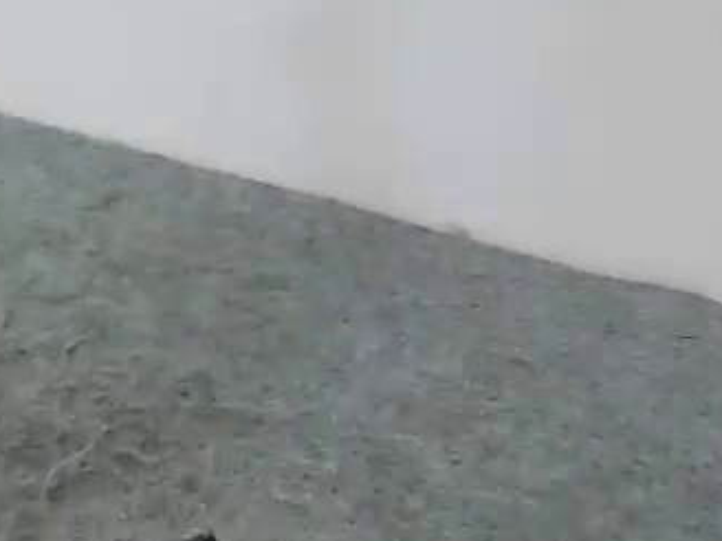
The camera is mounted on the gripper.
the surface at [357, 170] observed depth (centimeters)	58.9
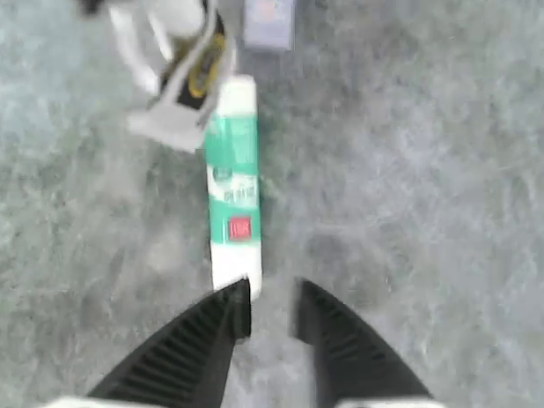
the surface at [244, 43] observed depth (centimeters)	15.9
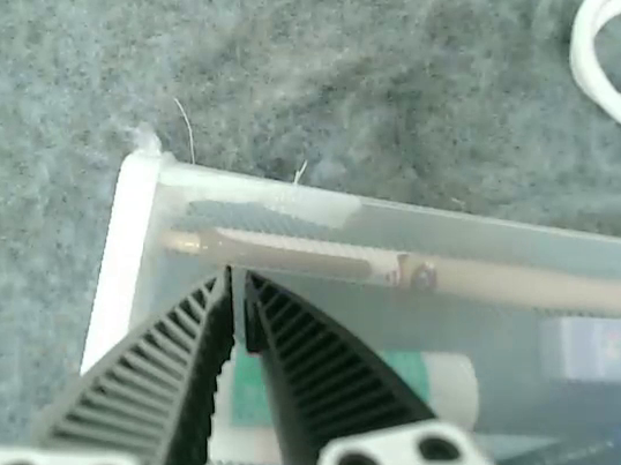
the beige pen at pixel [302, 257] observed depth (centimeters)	15.1
